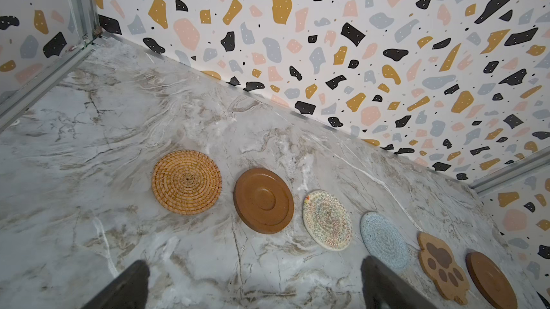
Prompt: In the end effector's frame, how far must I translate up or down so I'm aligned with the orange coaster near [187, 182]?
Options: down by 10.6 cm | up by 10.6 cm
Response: down by 10.6 cm

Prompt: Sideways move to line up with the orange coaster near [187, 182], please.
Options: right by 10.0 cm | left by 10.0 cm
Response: left by 10.0 cm

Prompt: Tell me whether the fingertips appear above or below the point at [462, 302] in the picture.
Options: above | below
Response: above

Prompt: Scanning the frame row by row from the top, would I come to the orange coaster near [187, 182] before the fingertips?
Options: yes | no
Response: yes

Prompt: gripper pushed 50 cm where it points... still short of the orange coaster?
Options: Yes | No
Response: No

